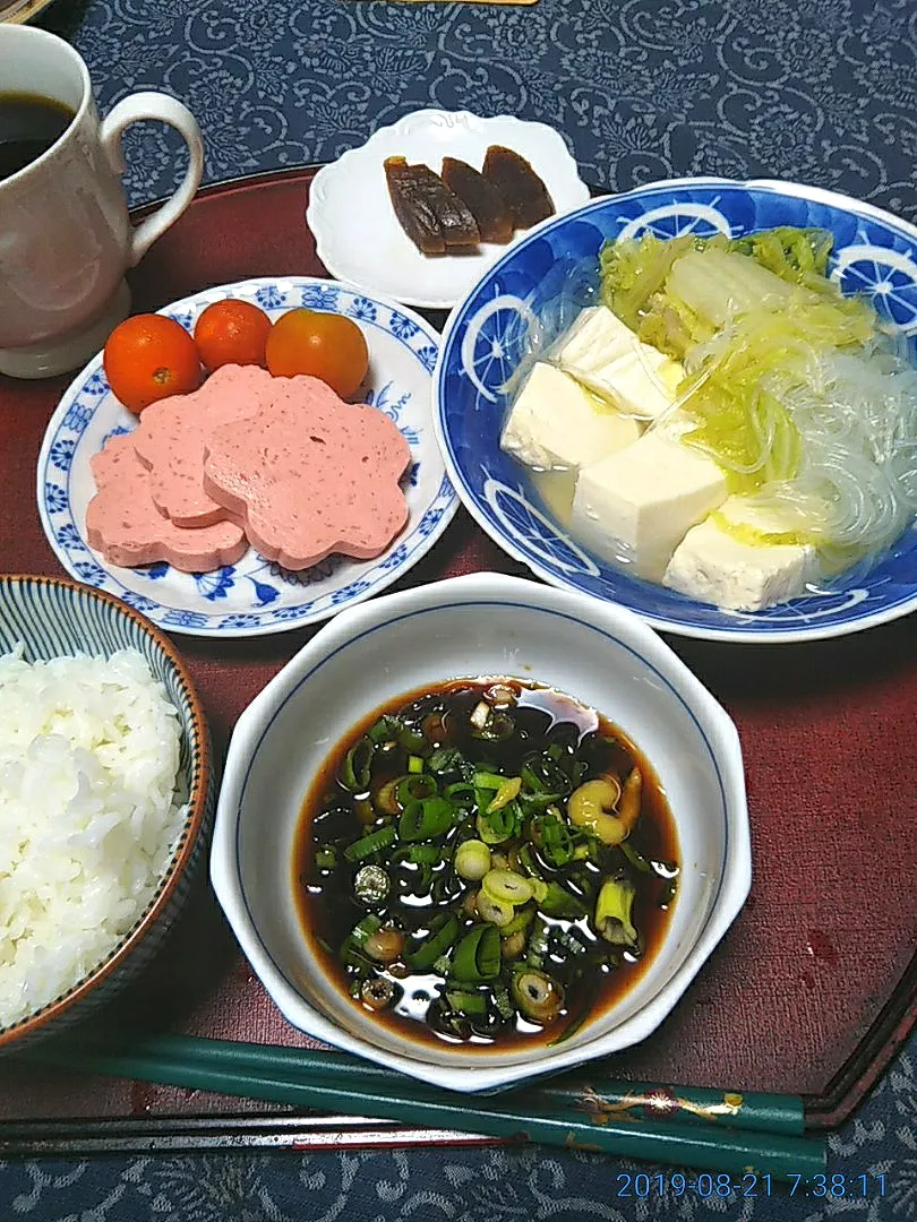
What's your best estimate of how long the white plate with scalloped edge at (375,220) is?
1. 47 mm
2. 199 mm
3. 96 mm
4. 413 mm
3

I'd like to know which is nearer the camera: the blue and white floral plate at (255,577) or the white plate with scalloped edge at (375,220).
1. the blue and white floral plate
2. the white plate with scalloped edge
1

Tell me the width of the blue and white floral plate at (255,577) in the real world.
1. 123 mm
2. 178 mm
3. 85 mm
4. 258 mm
1

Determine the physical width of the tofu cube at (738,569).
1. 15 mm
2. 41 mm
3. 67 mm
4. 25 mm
2

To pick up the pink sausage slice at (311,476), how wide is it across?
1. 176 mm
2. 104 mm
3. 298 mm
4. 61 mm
4

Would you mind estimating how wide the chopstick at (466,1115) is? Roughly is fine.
7 mm

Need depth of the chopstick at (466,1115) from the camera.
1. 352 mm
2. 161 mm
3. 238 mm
1

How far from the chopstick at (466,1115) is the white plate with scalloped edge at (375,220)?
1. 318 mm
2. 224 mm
1

